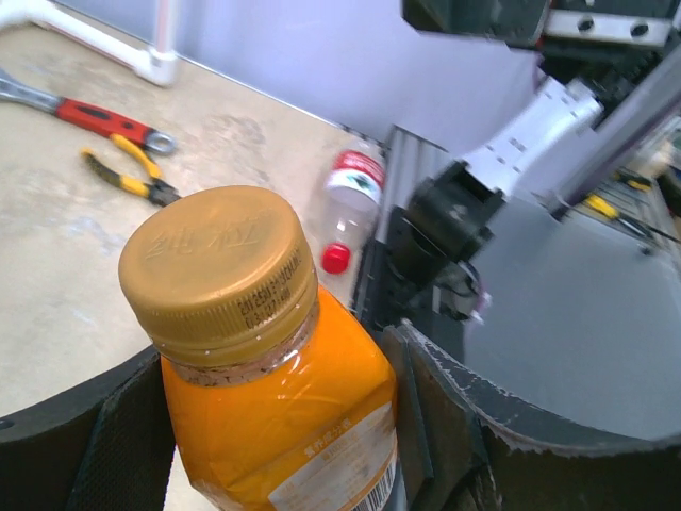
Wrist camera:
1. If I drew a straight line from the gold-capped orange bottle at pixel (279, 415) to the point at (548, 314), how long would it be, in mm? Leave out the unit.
582
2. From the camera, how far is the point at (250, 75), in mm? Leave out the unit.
728
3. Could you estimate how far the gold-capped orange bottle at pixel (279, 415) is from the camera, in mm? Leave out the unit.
105
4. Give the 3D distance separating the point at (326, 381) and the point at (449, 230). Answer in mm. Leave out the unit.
352
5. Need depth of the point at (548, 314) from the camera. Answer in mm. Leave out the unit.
609
